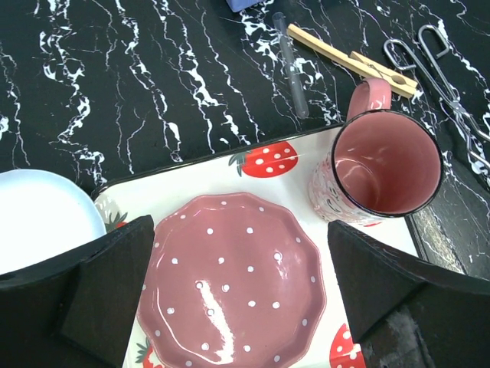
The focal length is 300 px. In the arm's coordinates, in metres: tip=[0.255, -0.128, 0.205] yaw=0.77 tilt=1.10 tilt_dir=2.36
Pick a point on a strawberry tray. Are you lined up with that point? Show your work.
Strawberry tray: pixel (272, 172)
Where the gripper would land, going straight down: (250, 243)
Gap right in the image ≈ 0.025 m
Gap up in the image ≈ 0.083 m
Image right, in the arm's axes = (cos(yaw), sin(yaw)) = (cos(0.77), sin(0.77)) = (0.718, 0.696)
Image up, in the arm's axes = (-sin(yaw), cos(yaw)) = (-0.696, 0.718)
Move = gap right × image right + gap up × image up = 0.025 × (0.718, 0.696) + 0.083 × (-0.696, 0.718) = (-0.040, 0.077) m
Target = tip + move = (0.255, -0.128) + (-0.040, 0.077) = (0.215, -0.051) m
Length of the move = √((-0.040)² + 0.077²) = 0.087 m
Lined up (within 0.02 m)? 0.087 ≥ 0.02, so no
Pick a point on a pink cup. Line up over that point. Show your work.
Pink cup: pixel (380, 172)
Where the gripper would land, going straight down: (250, 243)
Gap right in the image ≈ 0.137 m
Gap up in the image ≈ 0.074 m
Image right, in the arm's axes = (cos(yaw), sin(yaw)) = (cos(0.77), sin(0.77)) = (0.718, 0.696)
Image up, in the arm's axes = (-sin(yaw), cos(yaw)) = (-0.696, 0.718)
Move = gap right × image right + gap up × image up = 0.137 × (0.718, 0.696) + 0.074 × (-0.696, 0.718) = (0.047, 0.148) m
Target = tip + move = (0.255, -0.128) + (0.047, 0.148) = (0.302, 0.020) m
Length of the move = √(0.047² + 0.148²) = 0.155 m
Lined up already (within 0.02 m)? 0.155 ≥ 0.02, so no
